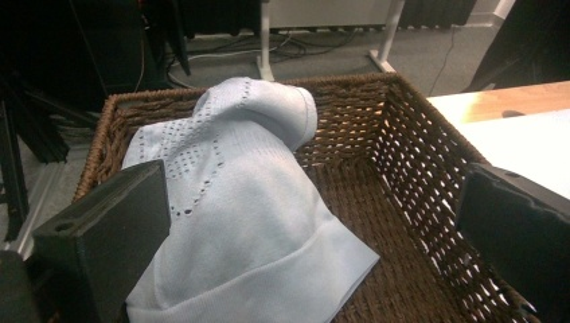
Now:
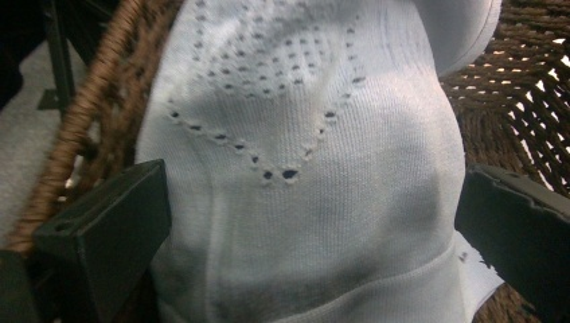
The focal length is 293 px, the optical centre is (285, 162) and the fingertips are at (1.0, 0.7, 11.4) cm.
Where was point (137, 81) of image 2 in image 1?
[106, 175]
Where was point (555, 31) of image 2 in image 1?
[372, 107]
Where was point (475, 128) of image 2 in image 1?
[351, 171]
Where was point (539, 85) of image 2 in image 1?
[380, 138]
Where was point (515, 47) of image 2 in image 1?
[353, 119]
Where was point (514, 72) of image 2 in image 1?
[361, 132]
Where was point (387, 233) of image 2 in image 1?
[254, 239]
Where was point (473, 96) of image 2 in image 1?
[343, 150]
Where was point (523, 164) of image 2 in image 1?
[385, 191]
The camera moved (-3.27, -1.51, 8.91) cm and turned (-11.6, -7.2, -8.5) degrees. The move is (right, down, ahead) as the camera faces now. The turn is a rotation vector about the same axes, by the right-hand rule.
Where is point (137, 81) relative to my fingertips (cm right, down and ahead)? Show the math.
Match in image 1: (106, 175)
Lens distortion: small
Corrected for the turn = (106, 175) rotated by (11.6, 7.2, 8.5) degrees = (155, 94)
Disparity in x = 155 - 137 = 18 px
Pixels from centre = 155 - 285 = -130 px
Depth = (focal length · move right - pixels from centre · move ahead) / disparity = (293 · (-3.27) - (-130) · 8.91) / 18 = (-958.11 - (-1158.3)) / 18 = 200.19 / 18 = 11.1 cm
Right of the camera = (x - centre x) · depth / focal length = (137 - 285) · 11.1 / 293 = -5.6 cm
Down from the camera = (y - centre y) · depth / focal length = (81 - 162) · 11.1 / 293 = -3.1 cm
From the fingertips = (right, down, depth) - fingertips = (-5.6, -3.1, 11.1) - (1.0, 0.7, 11.4) = (-6.6, -3.8, -0.3) cm
If I closed now, would that point be between the fingertips? no
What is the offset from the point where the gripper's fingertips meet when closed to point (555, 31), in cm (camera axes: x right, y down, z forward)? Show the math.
Match in image 1: (372, 107)
Lens distortion: small
Corrected for the turn = (372, 107) rotated by (11.6, 7.2, 8.5) degrees = (433, 56)
Disparity in x = 433 - 555 = -122 px
Pixels from centre = 433 - 285 = 148 px
Depth = (focal length · move right - pixels from centre · move ahead) / disparity = (293 · (-3.27) - 148 · 8.91) / (-122) = (-958.11 - 1318.68) / (-122) = -2276.79 / (-122) = 18.7 cm
Right of the camera ≈ 17.4 cm
Down from the camera ≈ -8.4 cm
From the fingertips = (right, down, depth) - fingertips = (17.4, -8.4, 18.7) - (1.0, 0.7, 11.4) = (16.4, -9.1, 7.3) cm
If I closed now, would that point be between the fingertips? no
